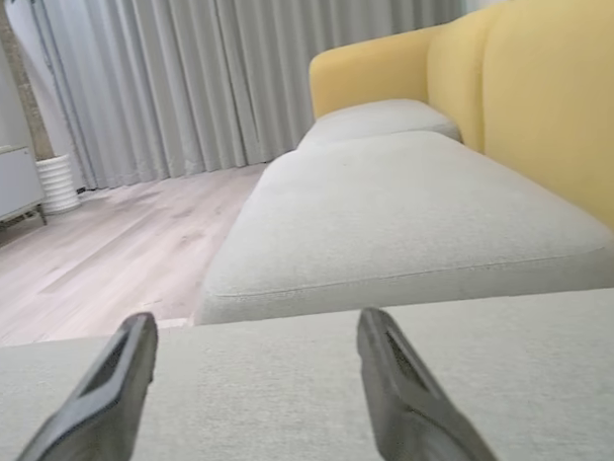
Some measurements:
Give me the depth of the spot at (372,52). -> 272cm.
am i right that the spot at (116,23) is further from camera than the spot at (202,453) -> Yes.
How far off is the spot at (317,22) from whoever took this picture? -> 348cm.
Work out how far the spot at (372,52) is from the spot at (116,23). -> 199cm.
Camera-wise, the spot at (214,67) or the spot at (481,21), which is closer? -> The spot at (481,21).
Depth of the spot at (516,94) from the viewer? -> 118cm.
